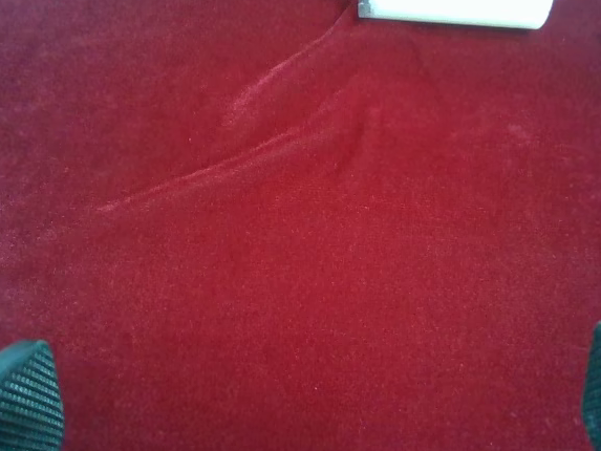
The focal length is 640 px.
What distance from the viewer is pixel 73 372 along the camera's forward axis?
36.0 centimetres

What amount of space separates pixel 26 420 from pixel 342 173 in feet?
1.188

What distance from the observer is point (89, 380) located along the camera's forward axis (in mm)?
359

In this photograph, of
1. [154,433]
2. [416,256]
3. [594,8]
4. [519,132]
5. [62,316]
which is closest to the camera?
[154,433]

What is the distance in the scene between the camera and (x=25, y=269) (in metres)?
0.394

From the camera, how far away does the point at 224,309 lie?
0.389 metres

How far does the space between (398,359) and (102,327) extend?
6.89 inches

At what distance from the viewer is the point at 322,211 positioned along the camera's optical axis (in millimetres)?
435

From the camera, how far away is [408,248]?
424 millimetres

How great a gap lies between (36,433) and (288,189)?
341mm

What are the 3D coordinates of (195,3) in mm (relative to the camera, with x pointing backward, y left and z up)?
(-542, 88, 186)

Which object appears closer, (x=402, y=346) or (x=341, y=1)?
(x=402, y=346)

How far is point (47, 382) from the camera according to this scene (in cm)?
11.6

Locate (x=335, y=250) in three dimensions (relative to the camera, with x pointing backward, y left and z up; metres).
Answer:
(-0.419, -0.023, -0.016)

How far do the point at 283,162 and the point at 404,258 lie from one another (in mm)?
111

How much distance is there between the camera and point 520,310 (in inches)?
15.95

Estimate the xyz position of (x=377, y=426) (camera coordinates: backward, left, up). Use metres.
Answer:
(-0.357, -0.043, -0.112)

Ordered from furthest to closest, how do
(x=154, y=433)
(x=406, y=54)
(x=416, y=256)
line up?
(x=406, y=54) → (x=416, y=256) → (x=154, y=433)

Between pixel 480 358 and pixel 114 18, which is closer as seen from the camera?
pixel 480 358

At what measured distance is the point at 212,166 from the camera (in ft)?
1.473

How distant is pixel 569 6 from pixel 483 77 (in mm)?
135

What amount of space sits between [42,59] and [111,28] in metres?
0.060

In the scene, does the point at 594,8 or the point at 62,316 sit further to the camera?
the point at 594,8
